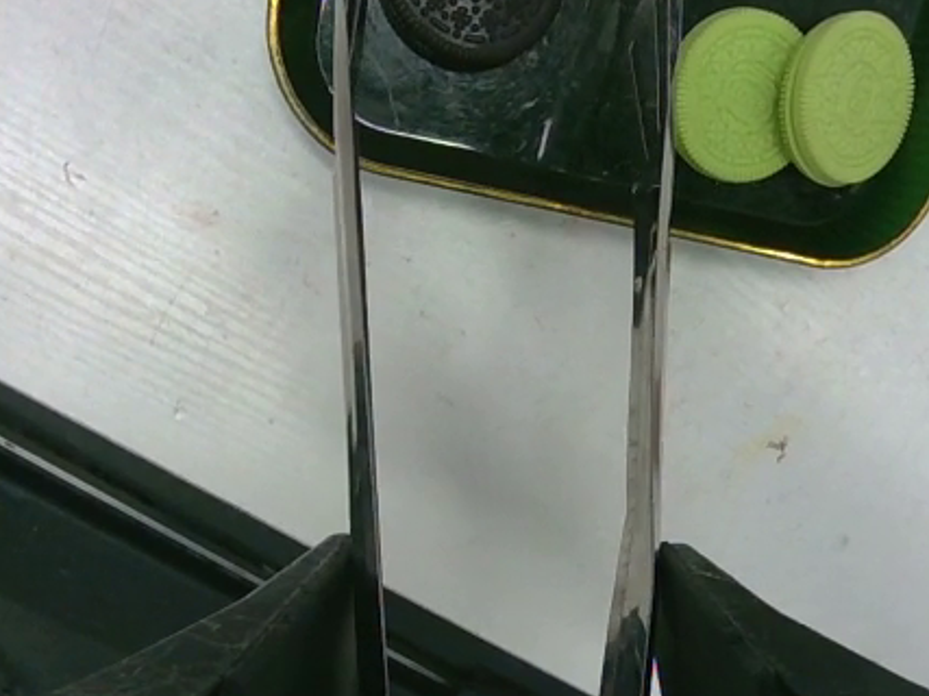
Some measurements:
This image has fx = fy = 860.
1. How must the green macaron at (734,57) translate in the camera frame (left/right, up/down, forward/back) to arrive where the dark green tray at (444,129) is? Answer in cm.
left: 7.7, down: 1.9, forward: 0.1
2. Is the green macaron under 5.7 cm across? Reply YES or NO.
YES
